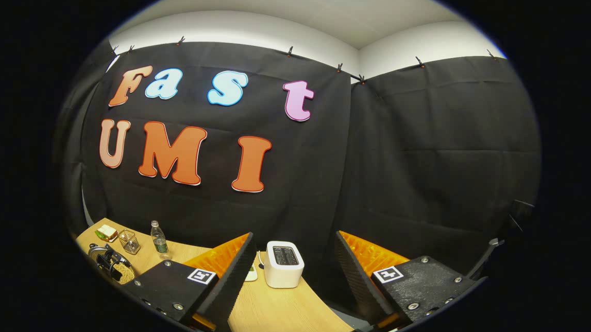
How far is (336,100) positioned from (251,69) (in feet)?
1.332

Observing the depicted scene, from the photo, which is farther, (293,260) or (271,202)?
(271,202)

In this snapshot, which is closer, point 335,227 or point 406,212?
point 406,212

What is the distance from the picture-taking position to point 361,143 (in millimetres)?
704

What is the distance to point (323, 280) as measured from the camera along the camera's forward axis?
2.431ft

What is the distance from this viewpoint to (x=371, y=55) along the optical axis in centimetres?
106.2

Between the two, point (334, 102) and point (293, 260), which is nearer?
point (293, 260)

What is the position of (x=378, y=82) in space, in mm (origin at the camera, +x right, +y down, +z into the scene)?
(410, -458, 628)

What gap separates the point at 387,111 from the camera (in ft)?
1.977

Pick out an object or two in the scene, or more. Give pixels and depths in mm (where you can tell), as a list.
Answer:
- toaster [283,264]: 434 mm
- pot [118,272]

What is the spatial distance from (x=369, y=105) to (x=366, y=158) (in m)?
0.295

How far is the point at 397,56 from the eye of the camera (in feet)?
2.711

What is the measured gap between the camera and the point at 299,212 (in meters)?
0.684

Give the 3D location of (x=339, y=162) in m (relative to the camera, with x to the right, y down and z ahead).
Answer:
(0.196, -0.018, 0.716)

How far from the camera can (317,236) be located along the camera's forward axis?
742 millimetres

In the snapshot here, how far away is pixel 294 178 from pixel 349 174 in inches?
10.77

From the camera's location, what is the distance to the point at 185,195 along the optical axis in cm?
49.8

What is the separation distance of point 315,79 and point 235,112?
0.386m
